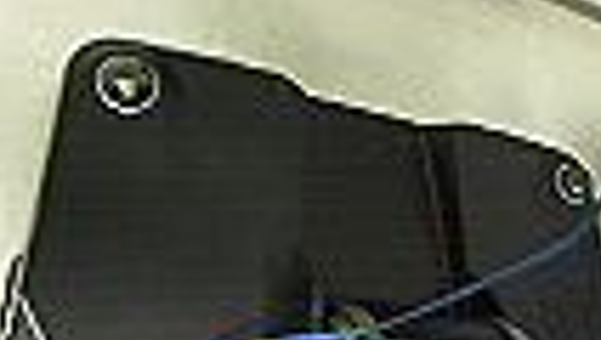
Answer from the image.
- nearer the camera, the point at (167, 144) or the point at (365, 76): point at (167, 144)
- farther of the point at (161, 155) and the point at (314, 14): point at (314, 14)
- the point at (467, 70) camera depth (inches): 39.6
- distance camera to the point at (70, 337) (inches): 15.1
